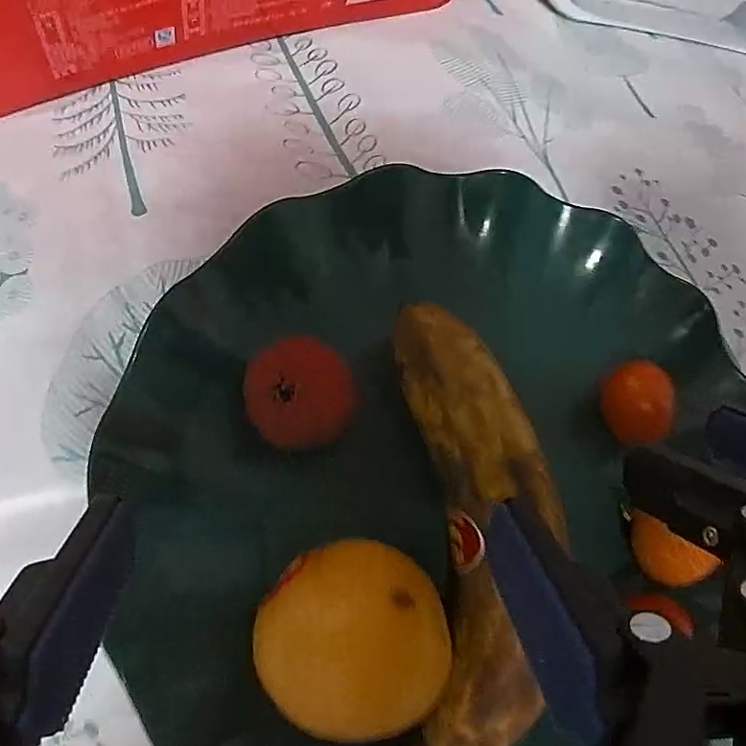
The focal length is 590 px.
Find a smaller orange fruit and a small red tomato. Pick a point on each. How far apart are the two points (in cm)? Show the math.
Smaller orange fruit: pixel (662, 554), depth ≈ 15.5 cm
Small red tomato: pixel (299, 390), depth ≈ 16.7 cm
Gap in the image plane ≈ 12.7 cm
Depth gap = 16.7 − 15.5 = 1.2 cm
Distance = √(gap in the image plane² + depth gap²) = √(12.7² + 1.2²) = 12.8 cm
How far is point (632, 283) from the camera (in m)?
0.201
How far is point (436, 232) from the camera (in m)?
0.204
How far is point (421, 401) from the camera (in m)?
0.171
